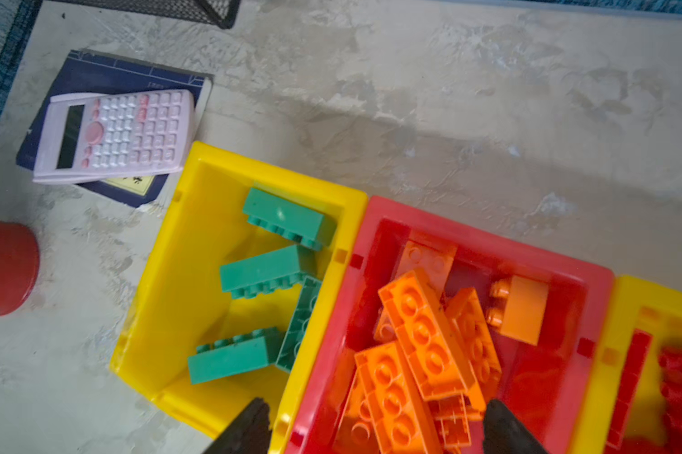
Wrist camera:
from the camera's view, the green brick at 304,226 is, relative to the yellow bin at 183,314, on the right.
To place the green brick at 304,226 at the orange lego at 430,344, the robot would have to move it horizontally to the right in the image.
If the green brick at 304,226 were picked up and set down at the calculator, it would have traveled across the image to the left.
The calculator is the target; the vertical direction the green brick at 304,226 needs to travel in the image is up.
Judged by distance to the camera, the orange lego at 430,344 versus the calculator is closer.
